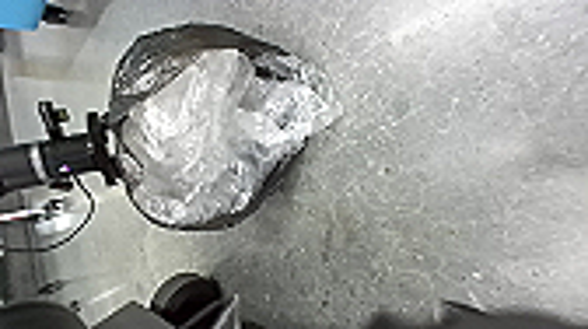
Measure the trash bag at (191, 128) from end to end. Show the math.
Actual size: about 25.8 cm
Opposite edges: (129, 196), (269, 44)
Apparent size = sqrt((269 - 129)^2 + (196 - 44)^2) = 207 px
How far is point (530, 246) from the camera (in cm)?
30.2
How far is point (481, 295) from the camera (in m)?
0.334
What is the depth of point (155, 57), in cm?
36.4
